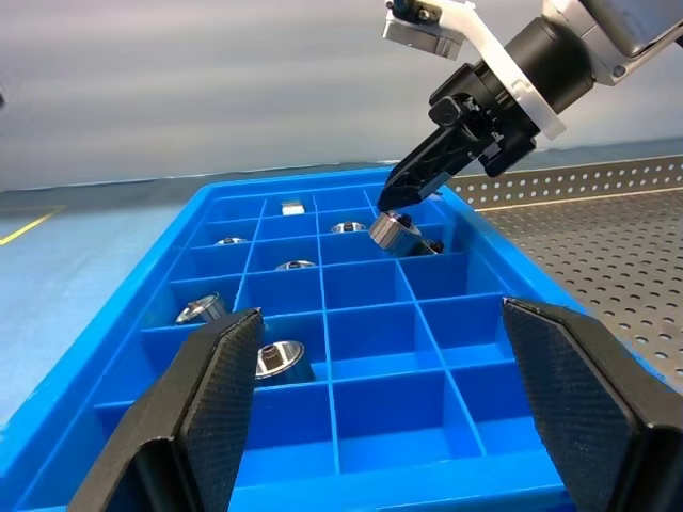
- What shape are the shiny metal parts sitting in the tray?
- The metal parts are cylindrical.
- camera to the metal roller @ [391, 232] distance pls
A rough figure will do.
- About 28 cm.
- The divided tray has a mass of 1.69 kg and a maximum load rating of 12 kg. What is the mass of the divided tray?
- The divided tray has a mass of 1.69 kg.
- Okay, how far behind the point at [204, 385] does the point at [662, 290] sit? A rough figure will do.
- About 23 cm.
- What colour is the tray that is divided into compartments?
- Bright blue
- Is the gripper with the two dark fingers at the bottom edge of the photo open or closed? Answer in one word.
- Open
